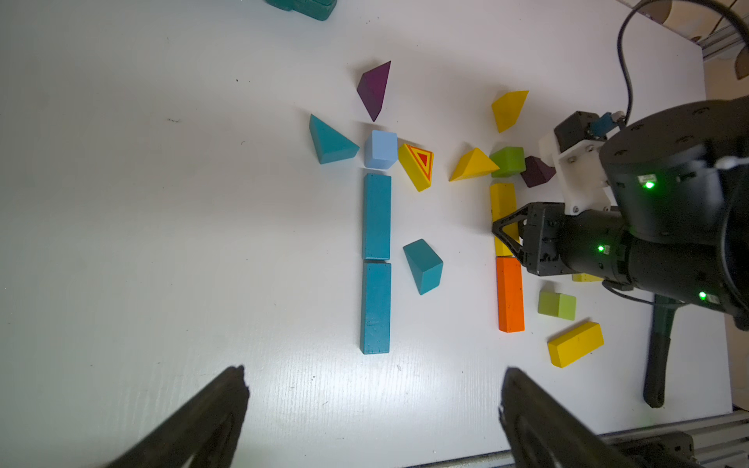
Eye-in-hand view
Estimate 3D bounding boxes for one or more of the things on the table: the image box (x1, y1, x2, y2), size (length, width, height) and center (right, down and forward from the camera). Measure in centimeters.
teal plastic object: [309, 115, 359, 164]; [5.5, 3.0, 2.9]; [-5.0, -8.5, 27.8] cm
light blue cube: [364, 130, 398, 170]; [3.2, 3.1, 3.0]; [0.5, -8.6, 29.5] cm
dark purple block: [357, 62, 391, 121]; [5.0, 2.7, 3.0]; [-0.5, -15.3, 29.8] cm
teal plastic object: [403, 239, 443, 295]; [5.5, 3.1, 2.8]; [5.7, 3.6, 30.2] cm
yellow triangular block: [450, 148, 499, 181]; [5.6, 2.9, 2.8]; [12.2, -8.1, 33.4] cm

